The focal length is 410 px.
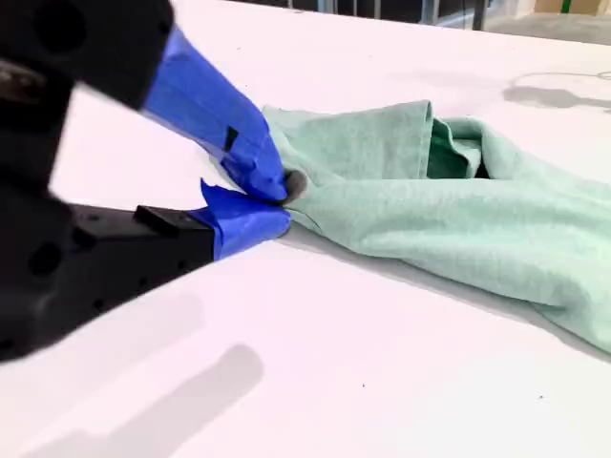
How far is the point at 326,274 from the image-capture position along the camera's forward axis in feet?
0.54

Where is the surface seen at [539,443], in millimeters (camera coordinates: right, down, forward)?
(54, 62, 107)

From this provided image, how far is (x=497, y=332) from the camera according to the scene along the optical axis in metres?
0.14

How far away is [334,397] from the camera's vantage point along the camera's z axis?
120 millimetres

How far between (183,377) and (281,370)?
30mm

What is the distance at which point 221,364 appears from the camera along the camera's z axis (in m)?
0.13

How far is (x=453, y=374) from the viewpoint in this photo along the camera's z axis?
0.12m

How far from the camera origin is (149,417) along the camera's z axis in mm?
118

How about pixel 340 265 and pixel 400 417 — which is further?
pixel 340 265

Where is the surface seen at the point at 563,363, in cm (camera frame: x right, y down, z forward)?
(7.1, 4.7, 12.6)

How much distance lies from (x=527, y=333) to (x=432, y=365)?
0.113 feet

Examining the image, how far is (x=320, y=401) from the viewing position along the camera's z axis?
0.391 ft

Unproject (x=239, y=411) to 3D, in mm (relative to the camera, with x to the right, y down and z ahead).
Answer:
(-25, 59, 118)

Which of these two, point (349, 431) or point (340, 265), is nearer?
point (349, 431)

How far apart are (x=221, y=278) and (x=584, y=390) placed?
0.13 m

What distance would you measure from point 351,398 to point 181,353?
0.06 metres

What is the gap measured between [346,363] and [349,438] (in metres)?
0.02

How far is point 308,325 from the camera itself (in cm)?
14.2

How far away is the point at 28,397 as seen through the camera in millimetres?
125
